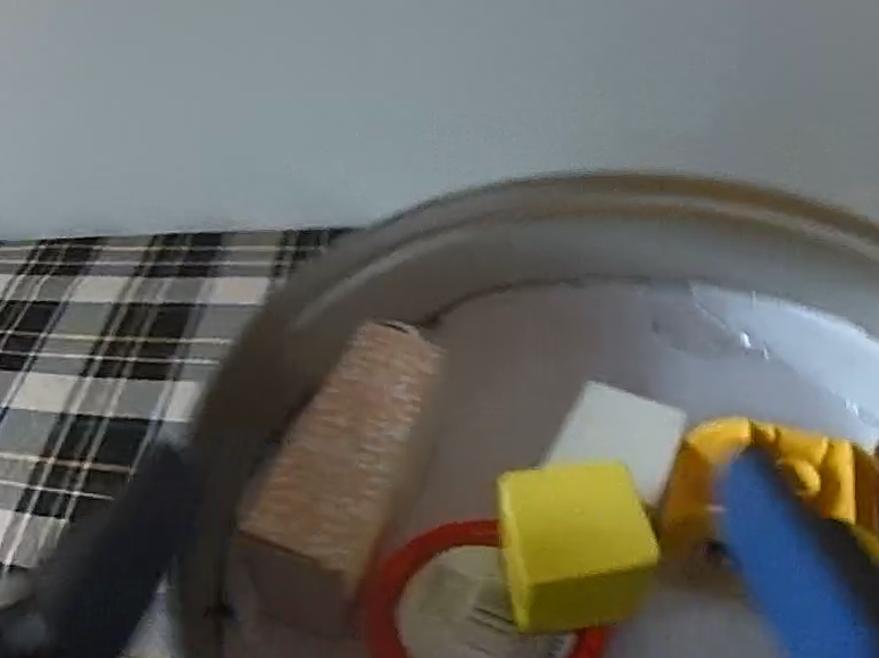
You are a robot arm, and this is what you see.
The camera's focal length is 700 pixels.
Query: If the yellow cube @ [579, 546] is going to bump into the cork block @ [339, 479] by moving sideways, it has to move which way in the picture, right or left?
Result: Left.
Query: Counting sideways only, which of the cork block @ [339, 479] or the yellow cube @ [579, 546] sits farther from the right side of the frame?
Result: The cork block.
